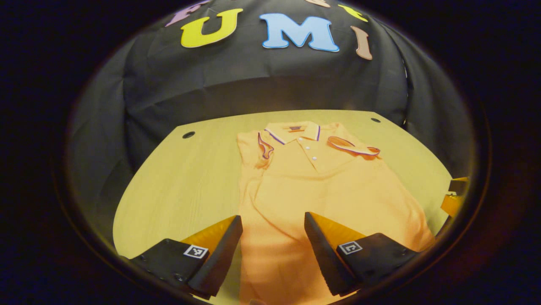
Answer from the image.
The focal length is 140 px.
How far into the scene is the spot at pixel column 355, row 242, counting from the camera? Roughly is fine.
Around 6 centimetres.

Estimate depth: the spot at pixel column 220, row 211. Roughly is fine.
Somewhere near 20 centimetres.

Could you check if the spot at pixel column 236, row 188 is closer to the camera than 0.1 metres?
no

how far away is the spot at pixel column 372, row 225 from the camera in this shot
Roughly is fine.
Estimated at 14 centimetres.

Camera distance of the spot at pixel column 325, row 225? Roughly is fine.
Approximately 10 centimetres.

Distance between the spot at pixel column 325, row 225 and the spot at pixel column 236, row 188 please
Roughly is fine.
roughly 18 centimetres

